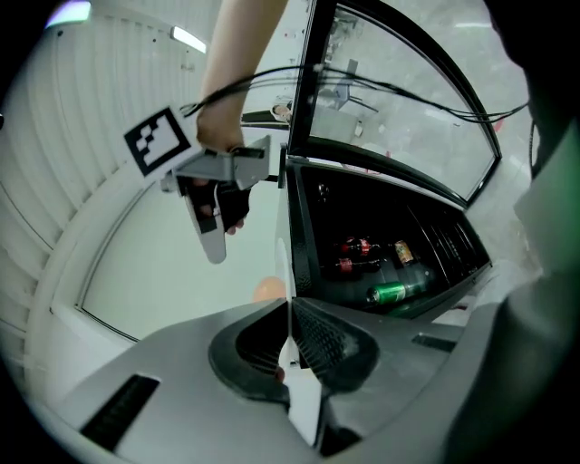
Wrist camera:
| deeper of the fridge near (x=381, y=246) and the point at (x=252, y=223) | The point at (x=252, y=223) |
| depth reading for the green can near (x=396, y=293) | 15.2 inches |
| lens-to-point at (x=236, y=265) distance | 34.2 inches |
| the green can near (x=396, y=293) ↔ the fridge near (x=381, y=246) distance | 8.0 inches |
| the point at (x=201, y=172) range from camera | 4.0 inches |
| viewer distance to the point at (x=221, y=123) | 4.4 inches |
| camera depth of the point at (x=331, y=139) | 11.2 inches |
